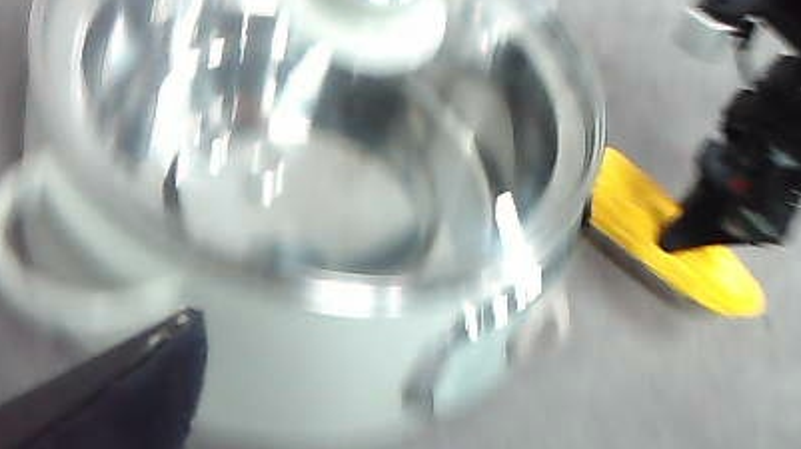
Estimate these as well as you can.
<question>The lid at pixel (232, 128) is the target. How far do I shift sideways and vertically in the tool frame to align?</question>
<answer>The gripper should go 0.150 meters left and 0.088 meters down.</answer>
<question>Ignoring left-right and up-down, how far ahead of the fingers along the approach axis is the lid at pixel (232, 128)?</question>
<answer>Looks like 0.347 meters.</answer>
